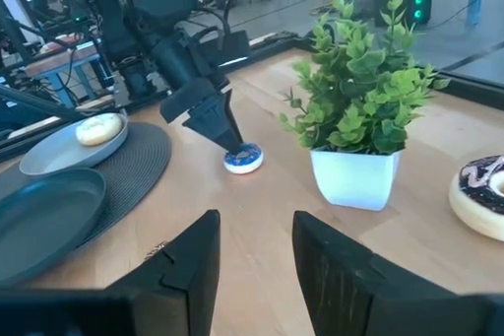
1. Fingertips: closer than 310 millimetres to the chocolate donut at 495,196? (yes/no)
Yes
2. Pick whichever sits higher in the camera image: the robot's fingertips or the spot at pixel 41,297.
The robot's fingertips
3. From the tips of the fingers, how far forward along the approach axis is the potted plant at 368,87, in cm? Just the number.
13.3
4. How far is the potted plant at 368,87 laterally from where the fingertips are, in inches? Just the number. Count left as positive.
-3.4
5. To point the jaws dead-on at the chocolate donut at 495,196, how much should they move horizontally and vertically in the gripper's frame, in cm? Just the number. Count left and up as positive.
(-18.3, -3.9)
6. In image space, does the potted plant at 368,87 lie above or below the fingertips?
Above
